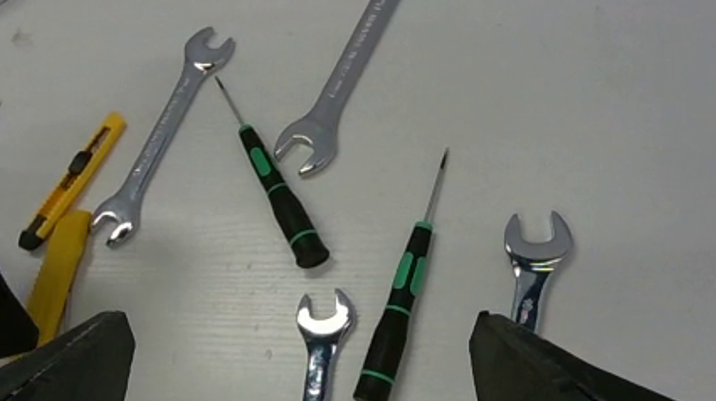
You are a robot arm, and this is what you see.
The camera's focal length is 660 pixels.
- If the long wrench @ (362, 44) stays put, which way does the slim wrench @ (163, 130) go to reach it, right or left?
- right
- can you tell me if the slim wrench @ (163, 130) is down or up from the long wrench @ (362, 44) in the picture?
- down
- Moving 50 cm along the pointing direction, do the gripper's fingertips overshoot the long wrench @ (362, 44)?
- yes
